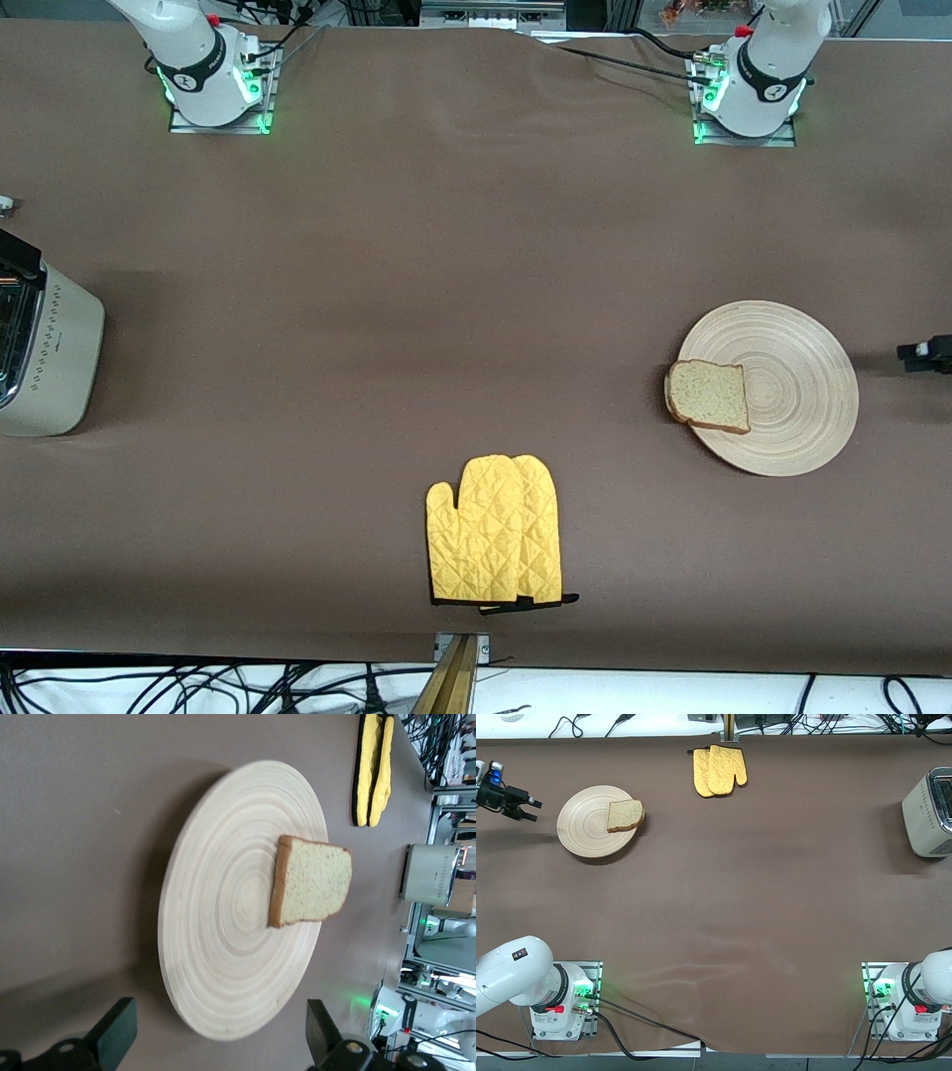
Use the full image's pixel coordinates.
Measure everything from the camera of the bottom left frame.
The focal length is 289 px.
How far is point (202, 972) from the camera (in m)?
0.274
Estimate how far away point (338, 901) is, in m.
0.425
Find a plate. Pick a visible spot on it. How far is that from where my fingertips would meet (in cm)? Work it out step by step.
Where the fingertips would meet: pixel (222, 1004), depth ≈ 16.4 cm
Plate: pixel (223, 907), depth ≈ 30.0 cm
Ahead = object depth − fingertip depth = 30.0 − 16.4 = 13.6 cm
Right of the fingertips ≈ -0.7 cm
Down from the fingertips ≈ -5.0 cm
Straight-line distance = √(ahead² + right² + down²) = √(13.6² + (-0.7)² + (-5.0)²) = 14.5 cm
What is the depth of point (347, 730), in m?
0.503
